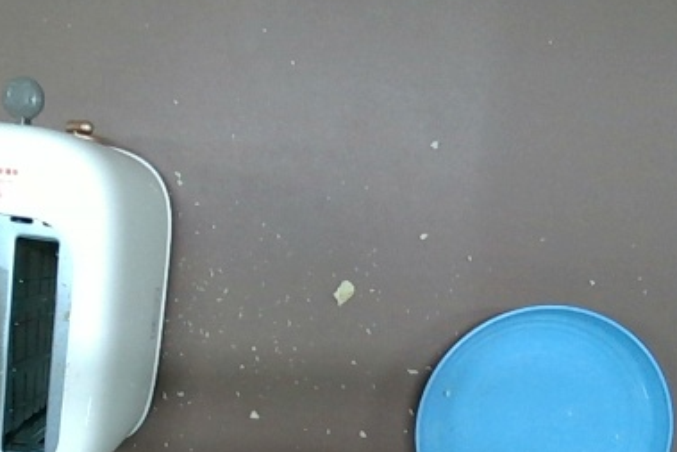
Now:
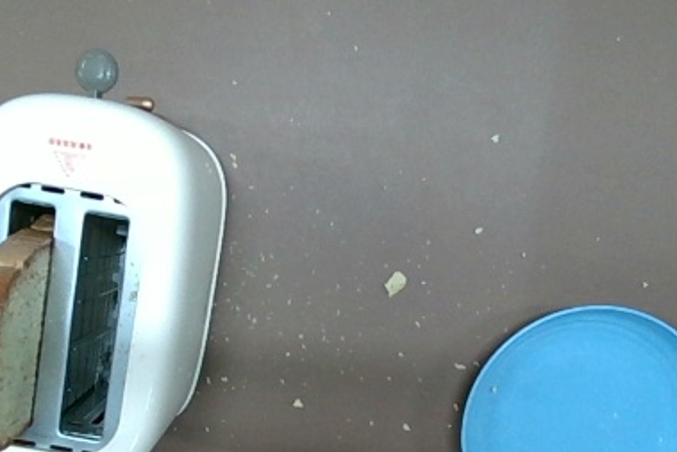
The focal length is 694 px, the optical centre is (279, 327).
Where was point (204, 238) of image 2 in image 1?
[143, 256]
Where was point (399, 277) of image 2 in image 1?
[347, 286]
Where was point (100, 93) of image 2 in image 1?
[28, 120]
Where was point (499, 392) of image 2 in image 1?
[452, 395]
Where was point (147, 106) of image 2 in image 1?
[86, 129]
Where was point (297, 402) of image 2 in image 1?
[253, 414]
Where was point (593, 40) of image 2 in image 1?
[526, 44]
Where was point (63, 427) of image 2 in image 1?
[6, 448]
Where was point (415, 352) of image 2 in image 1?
[367, 360]
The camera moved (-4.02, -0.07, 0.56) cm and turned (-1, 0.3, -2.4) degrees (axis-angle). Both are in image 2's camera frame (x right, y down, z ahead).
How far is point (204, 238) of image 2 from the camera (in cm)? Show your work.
In image 1: (143, 256)
Lens distortion: small
With the camera's turn undone = (143, 256) rotated by (1, -0.3, 2.4) degrees = (142, 238)
Parallax in x = 142 - 204 = -62 px
Pixels from centre = 142 - 279 = -137 px
Depth = (focal length * move right - pixels from centre * move ahead) / parallax = (694 * (-4.02) - (-137) * 0.56) / (-62) = (-2789.88 - (-76.72)) / (-62) = -2713.16 / (-62) = 43.8 cm
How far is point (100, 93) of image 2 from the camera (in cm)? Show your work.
In image 1: (28, 120)
Lens distortion: small
With the camera's turn undone = (28, 120) rotated by (1, -0.3, 2.4) degrees = (32, 96)
Parallax in x = 32 - 100 = -68 px
Pixels from centre = 32 - 279 = -247 px
Depth = (focal length * move right - pixels from centre * move ahead) / parallax = (694 * (-4.02) - (-247) * 0.56) / (-68) = (-2789.88 - (-138.32)) / (-68) = -2651.56 / (-68) = 39.0 cm
